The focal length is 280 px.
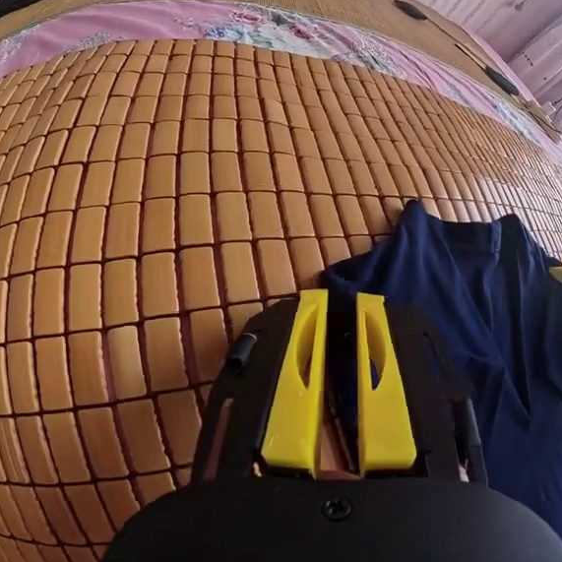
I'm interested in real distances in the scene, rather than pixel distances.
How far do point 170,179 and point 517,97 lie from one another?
1298 mm

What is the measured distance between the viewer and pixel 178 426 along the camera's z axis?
0.502 feet

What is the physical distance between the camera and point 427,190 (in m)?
0.284

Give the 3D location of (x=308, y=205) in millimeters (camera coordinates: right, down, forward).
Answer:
(22, -66, 235)

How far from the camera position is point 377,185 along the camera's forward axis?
26.4 centimetres

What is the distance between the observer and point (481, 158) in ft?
1.165

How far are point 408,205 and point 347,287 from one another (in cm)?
12.4

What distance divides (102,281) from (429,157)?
0.382 meters

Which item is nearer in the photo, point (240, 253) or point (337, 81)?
point (240, 253)

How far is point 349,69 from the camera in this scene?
34.6cm

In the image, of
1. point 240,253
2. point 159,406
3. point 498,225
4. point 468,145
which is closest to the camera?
point 159,406

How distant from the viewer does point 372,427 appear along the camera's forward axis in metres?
0.063

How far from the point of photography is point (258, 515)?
0.044 meters

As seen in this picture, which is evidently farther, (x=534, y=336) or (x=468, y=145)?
(x=468, y=145)

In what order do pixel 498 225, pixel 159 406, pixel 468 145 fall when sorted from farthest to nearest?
pixel 468 145, pixel 498 225, pixel 159 406

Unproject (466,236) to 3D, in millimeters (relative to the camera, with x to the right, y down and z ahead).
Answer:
(202, -52, 257)

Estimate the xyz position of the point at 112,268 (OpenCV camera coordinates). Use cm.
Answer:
(-11.8, -0.9, 17.7)

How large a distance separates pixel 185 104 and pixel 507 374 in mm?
439

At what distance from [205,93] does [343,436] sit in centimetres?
34.0

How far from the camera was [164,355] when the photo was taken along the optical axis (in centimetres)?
16.6

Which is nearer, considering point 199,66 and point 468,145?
point 199,66

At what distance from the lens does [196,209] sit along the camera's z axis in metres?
0.206

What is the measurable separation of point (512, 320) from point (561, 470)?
0.806 ft
